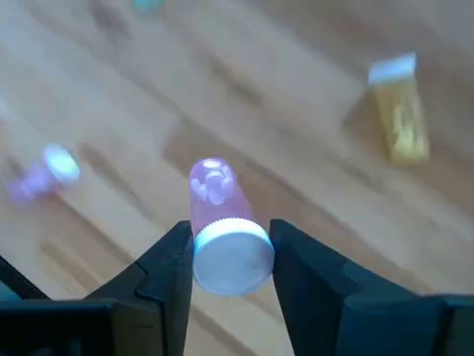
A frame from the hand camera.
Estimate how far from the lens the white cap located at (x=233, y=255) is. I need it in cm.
9.3 centimetres.
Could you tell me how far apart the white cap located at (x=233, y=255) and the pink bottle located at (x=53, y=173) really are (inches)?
9.5 inches.
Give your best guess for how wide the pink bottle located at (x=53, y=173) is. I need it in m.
0.033 metres.
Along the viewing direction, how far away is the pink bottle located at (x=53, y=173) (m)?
0.285 metres.
